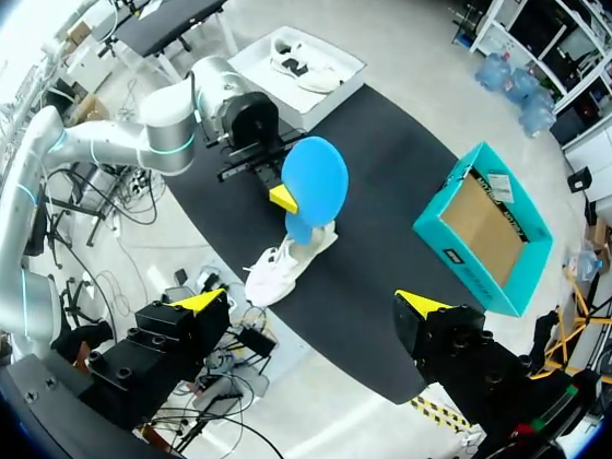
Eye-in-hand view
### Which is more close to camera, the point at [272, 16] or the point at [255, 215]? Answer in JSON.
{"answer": "point at [255, 215]"}

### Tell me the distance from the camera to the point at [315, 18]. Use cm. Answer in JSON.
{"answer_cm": 167}

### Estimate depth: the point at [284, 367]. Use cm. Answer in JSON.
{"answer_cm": 116}

